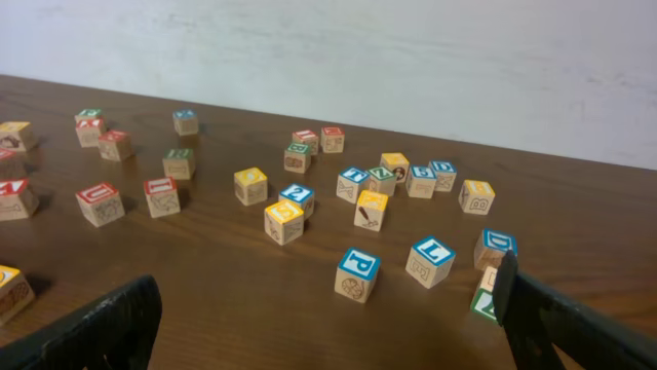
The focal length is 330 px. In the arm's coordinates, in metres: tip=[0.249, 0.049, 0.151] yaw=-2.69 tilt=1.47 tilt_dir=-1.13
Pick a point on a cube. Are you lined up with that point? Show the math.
Cube: at (432, 257)
Where the gripper would land if it went straight down: below the image
Offset right in the image ~ 0.104 m
Offset up in the image ~ 0.162 m
Image right, in the arm's axes = (cos(yaw), sin(yaw)) = (cos(-2.69), sin(-2.69)) = (-0.900, -0.436)
Image up, in the arm's axes = (-sin(yaw), cos(yaw)) = (0.436, -0.900)
Move = offset right * image right + offset up * image up = 0.104 * (-0.900, -0.436) + 0.162 * (0.436, -0.900) = (-0.023, -0.191) m
New position = tip + move = (0.249, 0.049) + (-0.023, -0.191) = (0.226, -0.142) m
Length of the move = sqrt((-0.023)**2 + (-0.191)**2) = 0.192 m
Lined up (within 0.02 m)? 0.192 >= 0.02, so no
